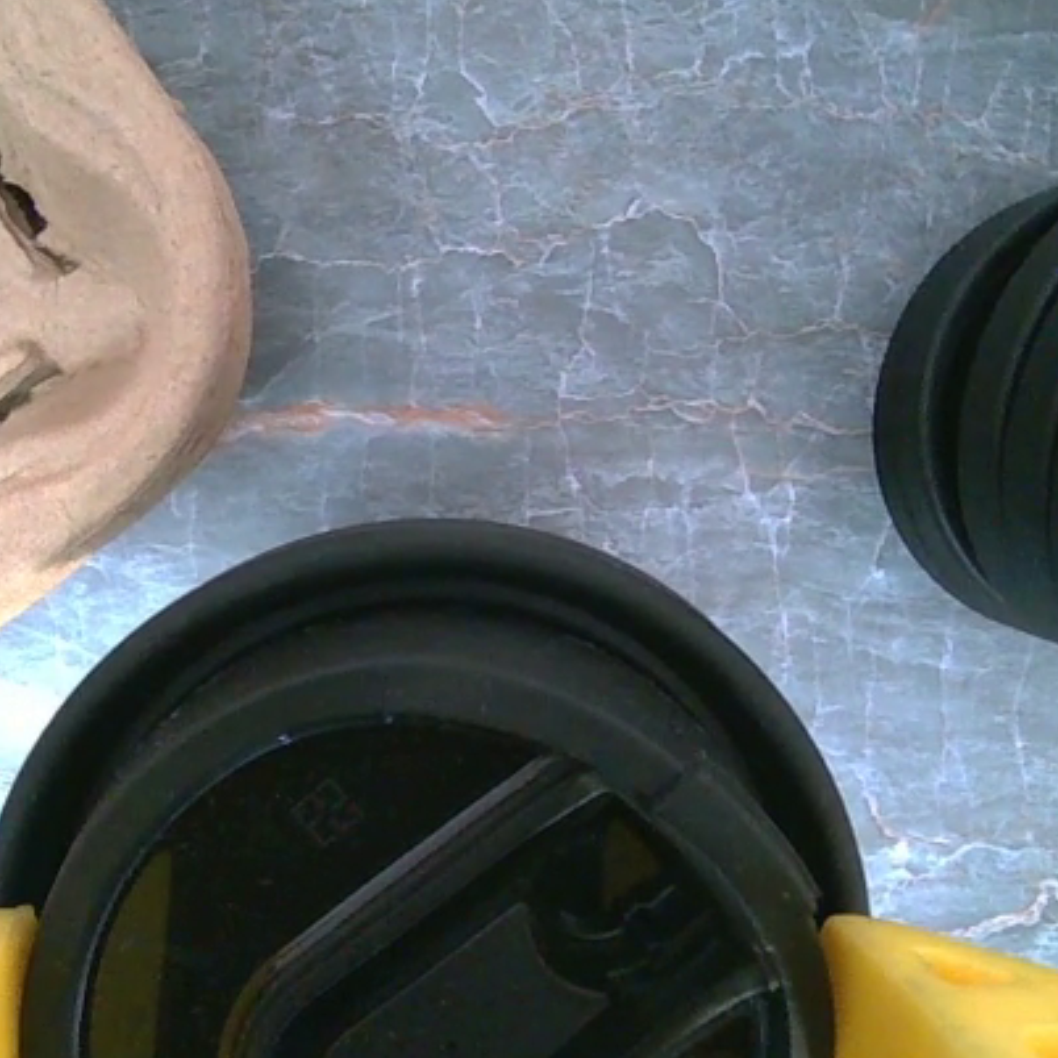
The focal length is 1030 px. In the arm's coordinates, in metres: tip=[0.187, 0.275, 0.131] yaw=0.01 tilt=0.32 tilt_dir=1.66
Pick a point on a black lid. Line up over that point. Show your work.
Black lid: at (432, 885)
Where the gripper would land: (438, 968)
Offset right in the picture ≈ 0.000 m
Offset up in the picture ≈ 0.012 m
Picture right, in the arm's axes = (cos(yaw), sin(yaw)) = (cos(0.01), sin(0.01)) = (1.000, 0.010)
Picture up, in the arm's axes = (-sin(yaw), cos(yaw)) = (-0.010, 1.000)
Move = offset right * picture right + offset up * picture up = 0.000 * (1.000, 0.010) + 0.012 * (-0.010, 1.000) = (0.000, 0.012) m
Target = tip + move = (0.187, 0.275) + (0.000, 0.012) = (0.187, 0.287) m
Length of the move = sqrt(0.000^2 + 0.012^2) = 0.012 m
Lined up before moving (within 0.02 m)? 0.012 < 0.02, so yes
